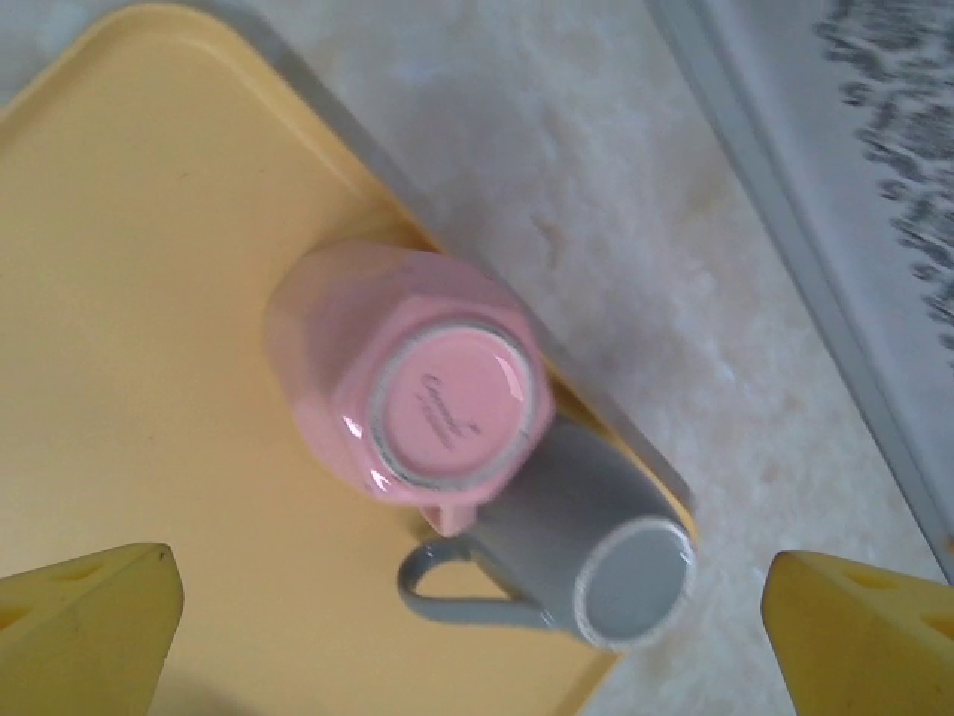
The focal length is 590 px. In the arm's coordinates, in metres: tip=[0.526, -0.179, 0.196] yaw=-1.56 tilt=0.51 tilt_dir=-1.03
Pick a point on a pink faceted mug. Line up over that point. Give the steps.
Pink faceted mug: pixel (425, 373)
Where the gripper would land: (365, 454)
Error right in the image ≈ 0.016 m
Error up in the image ≈ 0.019 m
Image right, in the arm's axes = (cos(yaw), sin(yaw)) = (cos(-1.56), sin(-1.56)) = (0.011, -1.000)
Image up, in the arm's axes = (-sin(yaw), cos(yaw)) = (1.000, 0.011)
Move = error right × image right + error up × image up = 0.016 × (0.011, -1.000) + 0.019 × (1.000, 0.011) = (0.019, -0.016) m
Target = tip + move = (0.526, -0.179) + (0.019, -0.016) = (0.545, -0.195) m
Length of the move = √(0.019² + (-0.016)²) = 0.025 m
Lined up before moving (within 0.02 m)? 0.025 ≥ 0.02, so no
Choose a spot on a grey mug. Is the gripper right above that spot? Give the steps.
Grey mug: pixel (604, 555)
Where the gripper would land: (365, 454)
Error right in the image ≈ 0.082 m
Error up in the image ≈ -0.052 m
Image right, in the arm's axes = (cos(yaw), sin(yaw)) = (cos(-1.56), sin(-1.56)) = (0.011, -1.000)
Image up, in the arm's axes = (-sin(yaw), cos(yaw)) = (1.000, 0.011)
Move = error right × image right + error up × image up = 0.082 × (0.011, -1.000) + (-0.052) × (1.000, 0.011) = (-0.051, -0.083) m
Target = tip + move = (0.526, -0.179) + (-0.051, -0.083) = (0.475, -0.262) m
Length of the move = √((-0.051)² + (-0.083)²) = 0.097 m
Lined up (within 0.02 m)? 0.097 ≥ 0.02, so no
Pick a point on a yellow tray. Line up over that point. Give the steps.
Yellow tray: pixel (134, 313)
Where the gripper would land: (365, 454)
Error right in the image ≈ -0.057 m
Error up in the image ≈ 0.026 m
Image right, in the arm's axes = (cos(yaw), sin(yaw)) = (cos(-1.56), sin(-1.56)) = (0.011, -1.000)
Image up, in the arm's axes = (-sin(yaw), cos(yaw)) = (1.000, 0.011)
Move = error right × image right + error up × image up = -0.057 × (0.011, -1.000) + 0.026 × (1.000, 0.011) = (0.025, 0.057) m
Target = tip + move = (0.526, -0.179) + (0.025, 0.057) = (0.551, -0.122) m
Length of the move = √(0.025² + 0.057²) = 0.062 m
Lined up before moving (within 0.02 m)? 0.062 ≥ 0.02, so no
